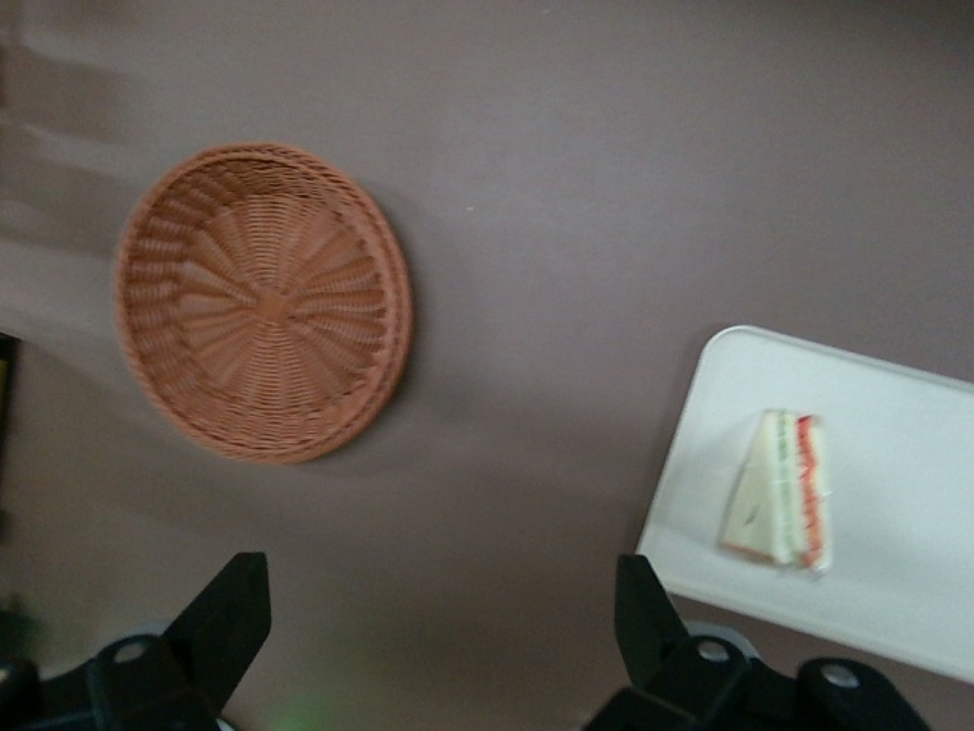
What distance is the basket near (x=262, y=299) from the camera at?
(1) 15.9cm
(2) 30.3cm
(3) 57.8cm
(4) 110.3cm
(3)
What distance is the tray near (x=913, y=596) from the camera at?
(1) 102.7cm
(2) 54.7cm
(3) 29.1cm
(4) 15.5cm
(2)
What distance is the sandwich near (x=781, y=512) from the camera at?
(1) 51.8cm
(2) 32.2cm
(1)
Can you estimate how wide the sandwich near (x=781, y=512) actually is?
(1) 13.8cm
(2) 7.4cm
(2)
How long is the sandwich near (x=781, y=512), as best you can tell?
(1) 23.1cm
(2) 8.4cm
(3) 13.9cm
(3)
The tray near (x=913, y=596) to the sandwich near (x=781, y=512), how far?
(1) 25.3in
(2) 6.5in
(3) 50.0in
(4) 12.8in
(2)
